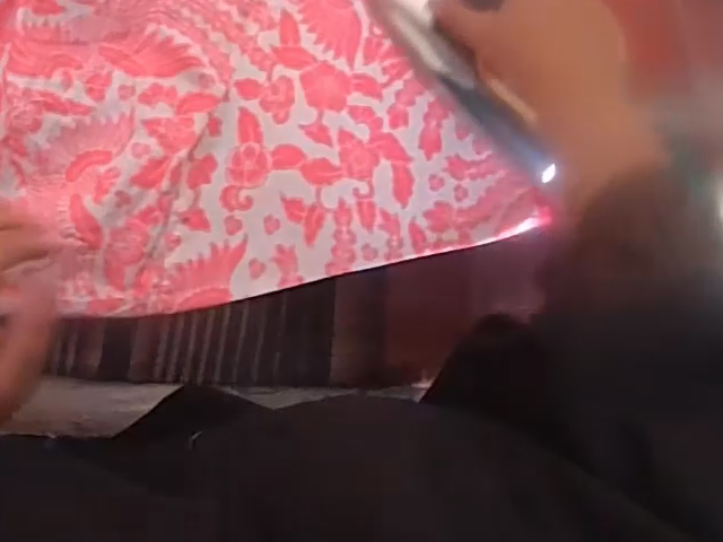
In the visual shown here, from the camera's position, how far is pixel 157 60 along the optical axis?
42.0 centimetres

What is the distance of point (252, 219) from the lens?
17.46 inches

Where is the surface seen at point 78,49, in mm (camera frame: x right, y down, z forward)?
(-180, -142, 403)

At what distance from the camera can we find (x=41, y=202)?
0.387 metres

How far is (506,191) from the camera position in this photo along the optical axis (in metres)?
0.507

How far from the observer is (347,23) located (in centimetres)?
47.4

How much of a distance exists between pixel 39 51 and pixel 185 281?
6.88 inches

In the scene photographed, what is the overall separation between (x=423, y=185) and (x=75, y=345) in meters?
0.258

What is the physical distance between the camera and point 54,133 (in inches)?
15.48

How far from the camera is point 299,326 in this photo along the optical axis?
17.82 inches

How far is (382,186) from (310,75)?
0.091 metres

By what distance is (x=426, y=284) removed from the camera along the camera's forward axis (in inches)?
18.82

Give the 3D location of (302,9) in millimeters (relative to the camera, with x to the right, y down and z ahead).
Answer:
(-39, -183, 463)

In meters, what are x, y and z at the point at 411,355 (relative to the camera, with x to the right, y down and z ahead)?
(0.034, 0.057, 0.470)

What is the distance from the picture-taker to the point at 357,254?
18.32 inches
